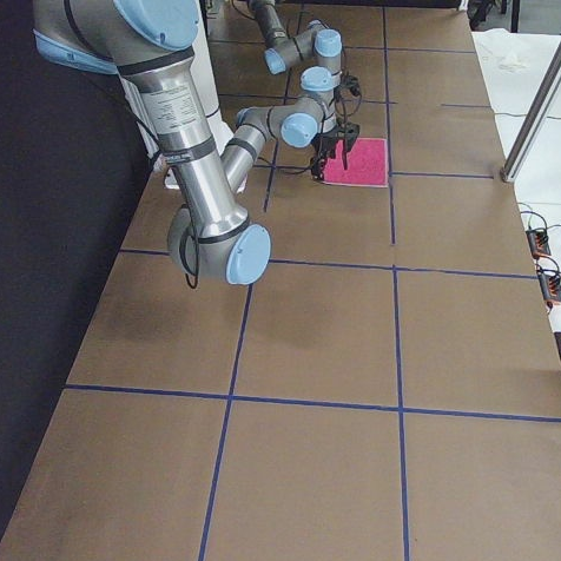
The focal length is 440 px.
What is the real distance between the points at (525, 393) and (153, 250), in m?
1.058
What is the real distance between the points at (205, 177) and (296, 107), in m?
0.380
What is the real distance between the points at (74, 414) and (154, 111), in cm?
72.9
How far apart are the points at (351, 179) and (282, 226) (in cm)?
30.5
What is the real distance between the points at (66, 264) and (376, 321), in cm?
83.4
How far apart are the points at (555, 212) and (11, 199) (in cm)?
159.2
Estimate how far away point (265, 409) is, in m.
1.006
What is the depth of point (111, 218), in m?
1.407
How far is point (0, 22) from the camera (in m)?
0.826
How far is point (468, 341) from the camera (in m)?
1.112
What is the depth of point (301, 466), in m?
0.937
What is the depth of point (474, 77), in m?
1.804
